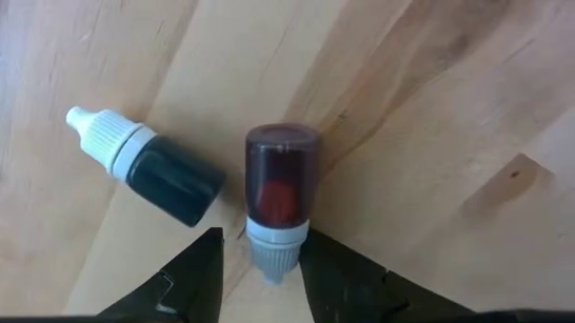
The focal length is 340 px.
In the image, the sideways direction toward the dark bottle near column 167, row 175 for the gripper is left.
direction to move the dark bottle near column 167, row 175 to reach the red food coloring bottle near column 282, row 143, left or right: right
